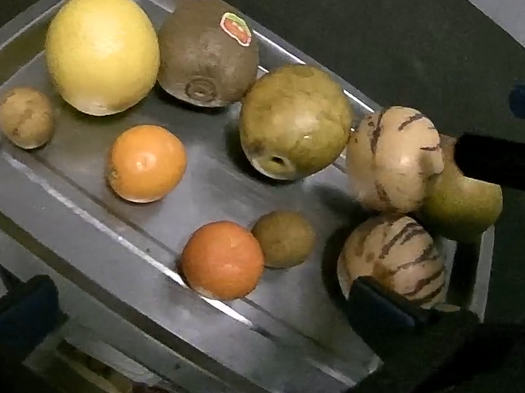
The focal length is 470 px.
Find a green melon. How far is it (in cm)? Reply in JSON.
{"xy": [295, 120], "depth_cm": 21.9}
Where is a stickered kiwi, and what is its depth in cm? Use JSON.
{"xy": [207, 51], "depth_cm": 23.2}
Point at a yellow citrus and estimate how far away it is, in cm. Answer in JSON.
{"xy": [101, 51], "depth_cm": 20.3}
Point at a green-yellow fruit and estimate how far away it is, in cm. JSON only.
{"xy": [463, 200], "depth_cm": 23.2}
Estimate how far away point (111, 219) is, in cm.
22.3
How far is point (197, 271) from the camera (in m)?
0.20
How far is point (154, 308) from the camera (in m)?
0.21
